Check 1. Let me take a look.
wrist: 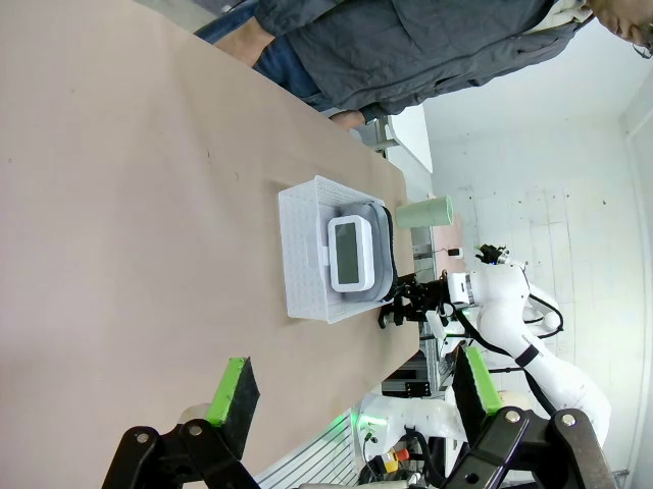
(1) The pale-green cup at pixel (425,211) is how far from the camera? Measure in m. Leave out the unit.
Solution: 1.016
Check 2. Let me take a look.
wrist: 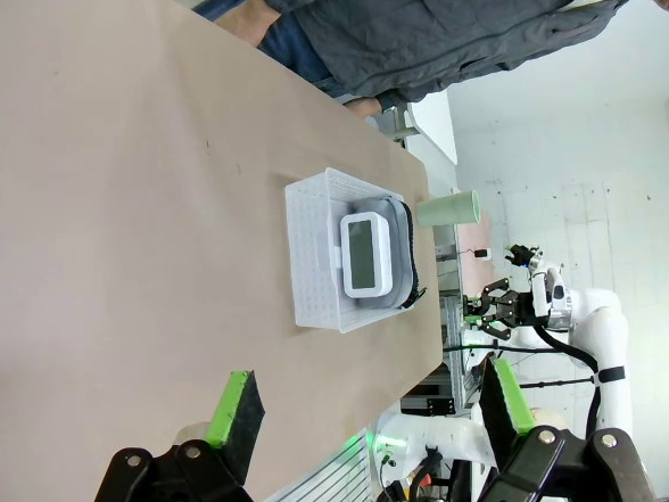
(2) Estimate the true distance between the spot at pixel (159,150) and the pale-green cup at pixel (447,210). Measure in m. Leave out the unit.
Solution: 0.792
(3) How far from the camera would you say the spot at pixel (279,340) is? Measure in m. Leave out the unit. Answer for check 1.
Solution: 0.526
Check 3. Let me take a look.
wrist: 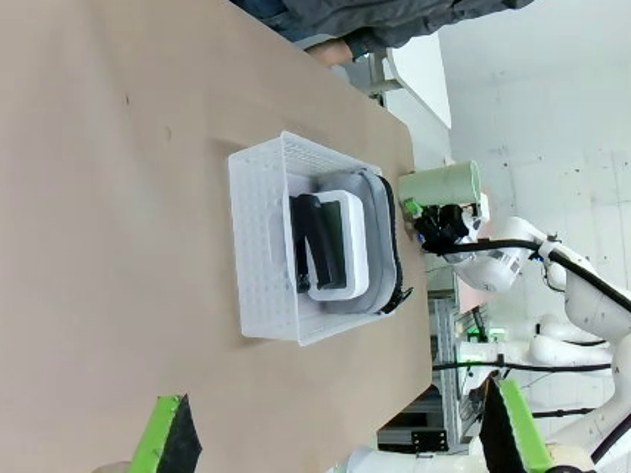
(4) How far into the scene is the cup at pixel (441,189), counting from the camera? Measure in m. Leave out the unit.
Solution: 1.030
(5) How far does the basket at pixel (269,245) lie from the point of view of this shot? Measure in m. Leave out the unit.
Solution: 0.526
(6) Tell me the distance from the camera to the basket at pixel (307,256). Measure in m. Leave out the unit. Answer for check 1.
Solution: 0.525
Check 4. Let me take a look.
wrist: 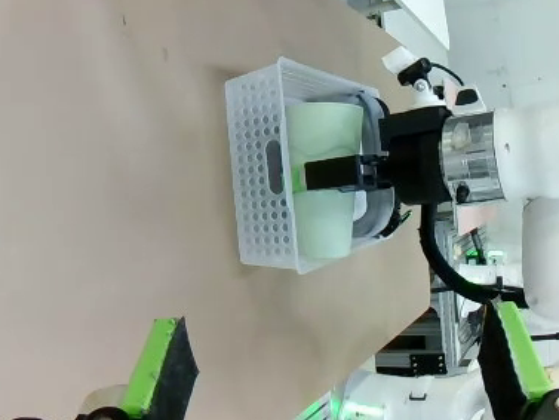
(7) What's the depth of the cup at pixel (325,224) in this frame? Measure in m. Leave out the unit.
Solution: 0.552
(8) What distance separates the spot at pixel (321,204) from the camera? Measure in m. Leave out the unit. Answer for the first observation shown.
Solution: 0.666
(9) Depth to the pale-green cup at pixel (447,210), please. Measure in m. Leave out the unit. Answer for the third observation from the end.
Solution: 1.021
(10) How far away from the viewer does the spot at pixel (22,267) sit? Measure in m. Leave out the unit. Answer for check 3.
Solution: 0.327
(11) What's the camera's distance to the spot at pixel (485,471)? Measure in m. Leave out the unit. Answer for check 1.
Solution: 0.073
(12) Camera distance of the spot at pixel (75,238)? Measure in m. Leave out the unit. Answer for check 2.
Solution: 0.292
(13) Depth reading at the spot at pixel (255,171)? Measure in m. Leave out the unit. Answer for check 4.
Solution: 0.536
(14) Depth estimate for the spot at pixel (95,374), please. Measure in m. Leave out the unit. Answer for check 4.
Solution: 0.386
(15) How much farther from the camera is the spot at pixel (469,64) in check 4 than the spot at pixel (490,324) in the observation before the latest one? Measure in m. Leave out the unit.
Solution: 0.748
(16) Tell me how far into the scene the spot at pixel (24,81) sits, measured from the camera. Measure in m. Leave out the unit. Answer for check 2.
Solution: 0.247
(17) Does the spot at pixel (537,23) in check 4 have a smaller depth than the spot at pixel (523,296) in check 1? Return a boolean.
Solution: False
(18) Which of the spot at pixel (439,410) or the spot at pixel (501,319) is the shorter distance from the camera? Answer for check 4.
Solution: spot at pixel (501,319)
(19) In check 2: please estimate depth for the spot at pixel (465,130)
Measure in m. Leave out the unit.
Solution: 3.412
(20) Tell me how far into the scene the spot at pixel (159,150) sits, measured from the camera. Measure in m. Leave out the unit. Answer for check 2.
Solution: 0.378
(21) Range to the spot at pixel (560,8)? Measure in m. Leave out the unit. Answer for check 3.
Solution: 2.539
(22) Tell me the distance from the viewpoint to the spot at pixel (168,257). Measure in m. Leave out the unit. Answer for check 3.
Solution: 0.464
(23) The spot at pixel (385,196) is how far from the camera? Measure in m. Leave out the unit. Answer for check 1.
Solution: 0.997
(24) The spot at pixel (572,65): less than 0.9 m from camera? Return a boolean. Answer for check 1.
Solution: False
